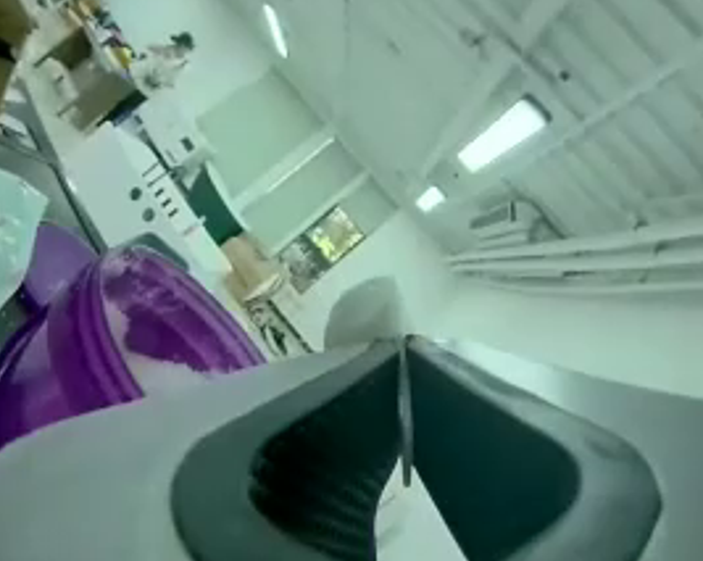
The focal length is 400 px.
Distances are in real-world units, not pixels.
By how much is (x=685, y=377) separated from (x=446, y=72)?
245.9 cm

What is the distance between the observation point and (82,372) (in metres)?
0.158

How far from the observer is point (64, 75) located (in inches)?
141.14

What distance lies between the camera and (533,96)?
1.659 m

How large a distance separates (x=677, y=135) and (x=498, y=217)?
1991 millimetres

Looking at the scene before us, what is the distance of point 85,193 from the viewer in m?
2.785

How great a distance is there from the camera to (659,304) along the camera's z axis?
6.654ft

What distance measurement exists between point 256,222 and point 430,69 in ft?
11.131

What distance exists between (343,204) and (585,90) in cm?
392.3

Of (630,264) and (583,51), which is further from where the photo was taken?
(630,264)

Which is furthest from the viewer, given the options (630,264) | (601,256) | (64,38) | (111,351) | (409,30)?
(64,38)

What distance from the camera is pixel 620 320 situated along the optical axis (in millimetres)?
2281

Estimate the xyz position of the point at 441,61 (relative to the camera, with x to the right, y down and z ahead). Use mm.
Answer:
(665, -1594, 2584)

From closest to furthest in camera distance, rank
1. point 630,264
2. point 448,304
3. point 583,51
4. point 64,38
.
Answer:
point 583,51
point 630,264
point 64,38
point 448,304

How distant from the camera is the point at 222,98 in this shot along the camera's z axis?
5149 millimetres

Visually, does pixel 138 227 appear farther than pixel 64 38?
No

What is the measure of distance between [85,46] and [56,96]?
0.666 m

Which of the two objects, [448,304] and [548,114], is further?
[448,304]

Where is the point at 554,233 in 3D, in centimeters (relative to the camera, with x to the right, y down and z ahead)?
(170.6, -32.7, 314.3)

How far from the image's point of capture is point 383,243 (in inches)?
212.18

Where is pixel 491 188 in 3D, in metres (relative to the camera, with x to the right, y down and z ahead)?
(1.289, -0.805, 3.475)

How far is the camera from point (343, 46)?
12.408ft

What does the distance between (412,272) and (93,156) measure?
3.947 metres
